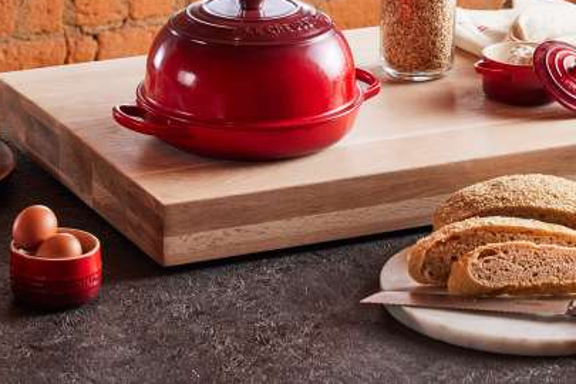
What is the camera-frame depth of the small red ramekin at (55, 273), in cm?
319.7
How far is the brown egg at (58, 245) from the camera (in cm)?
321.3
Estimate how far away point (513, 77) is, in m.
3.566
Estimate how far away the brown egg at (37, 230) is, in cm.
323.2
